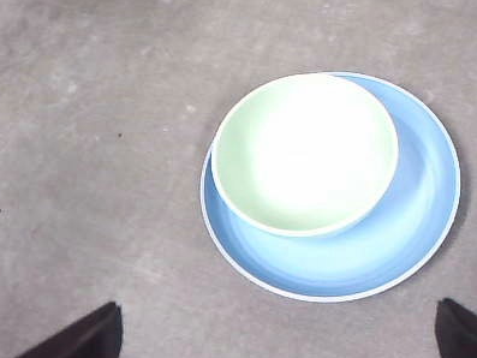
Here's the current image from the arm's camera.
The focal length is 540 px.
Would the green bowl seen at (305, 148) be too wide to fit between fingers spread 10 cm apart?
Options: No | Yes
Yes
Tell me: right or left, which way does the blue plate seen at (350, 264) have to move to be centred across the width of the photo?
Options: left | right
left
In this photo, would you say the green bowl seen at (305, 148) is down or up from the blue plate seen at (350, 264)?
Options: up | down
up
